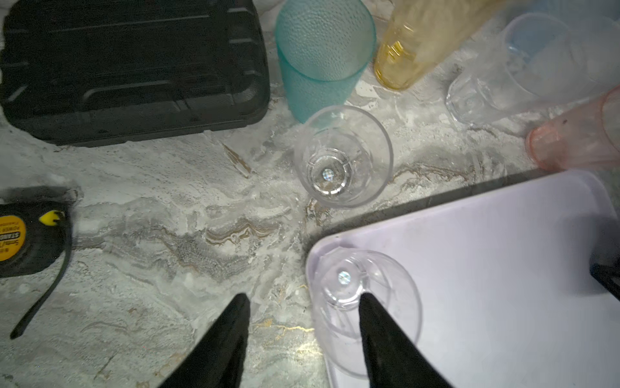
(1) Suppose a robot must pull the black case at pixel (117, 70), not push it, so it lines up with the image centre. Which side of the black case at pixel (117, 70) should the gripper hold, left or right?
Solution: right
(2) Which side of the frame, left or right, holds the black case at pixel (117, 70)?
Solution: left
